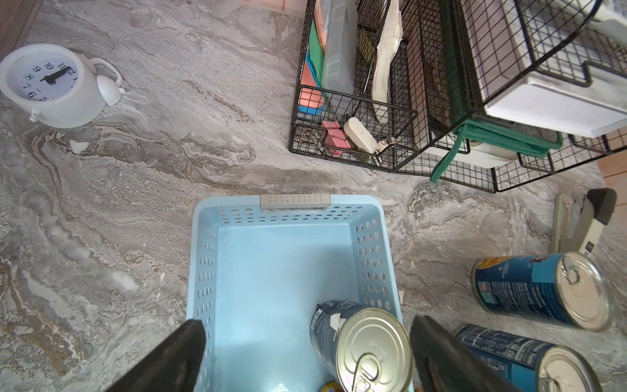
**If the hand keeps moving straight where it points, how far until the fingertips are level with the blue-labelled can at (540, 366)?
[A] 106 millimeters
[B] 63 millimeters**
B

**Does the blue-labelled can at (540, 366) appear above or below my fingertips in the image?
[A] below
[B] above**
A

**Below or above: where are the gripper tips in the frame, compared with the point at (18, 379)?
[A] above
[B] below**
A

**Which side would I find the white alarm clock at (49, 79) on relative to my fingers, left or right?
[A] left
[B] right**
A

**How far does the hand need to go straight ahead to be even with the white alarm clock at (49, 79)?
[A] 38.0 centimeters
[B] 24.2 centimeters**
B

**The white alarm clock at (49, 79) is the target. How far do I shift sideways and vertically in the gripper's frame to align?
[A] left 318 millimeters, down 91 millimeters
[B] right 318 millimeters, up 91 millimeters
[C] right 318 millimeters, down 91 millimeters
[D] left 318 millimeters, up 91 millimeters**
D

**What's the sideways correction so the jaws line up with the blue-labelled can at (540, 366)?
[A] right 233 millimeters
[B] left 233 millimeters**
A

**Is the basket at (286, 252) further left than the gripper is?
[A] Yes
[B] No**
A

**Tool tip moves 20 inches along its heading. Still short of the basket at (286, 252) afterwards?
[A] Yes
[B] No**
B

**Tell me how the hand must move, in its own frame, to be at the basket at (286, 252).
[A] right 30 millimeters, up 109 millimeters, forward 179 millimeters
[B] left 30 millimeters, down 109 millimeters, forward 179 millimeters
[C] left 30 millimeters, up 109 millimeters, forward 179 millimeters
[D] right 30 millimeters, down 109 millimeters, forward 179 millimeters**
B

